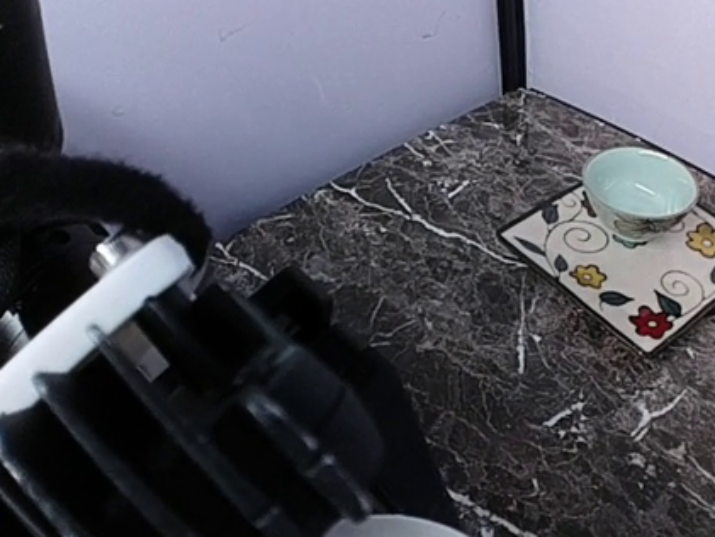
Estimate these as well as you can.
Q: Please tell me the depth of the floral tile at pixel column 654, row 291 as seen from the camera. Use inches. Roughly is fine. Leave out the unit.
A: 20
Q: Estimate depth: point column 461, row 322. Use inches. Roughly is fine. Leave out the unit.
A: 21
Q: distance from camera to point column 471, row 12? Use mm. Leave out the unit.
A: 792
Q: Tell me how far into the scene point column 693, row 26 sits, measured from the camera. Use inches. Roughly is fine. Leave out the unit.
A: 22
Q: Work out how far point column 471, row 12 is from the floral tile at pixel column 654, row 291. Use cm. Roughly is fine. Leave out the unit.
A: 51
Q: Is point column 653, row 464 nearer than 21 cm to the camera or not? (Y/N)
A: N
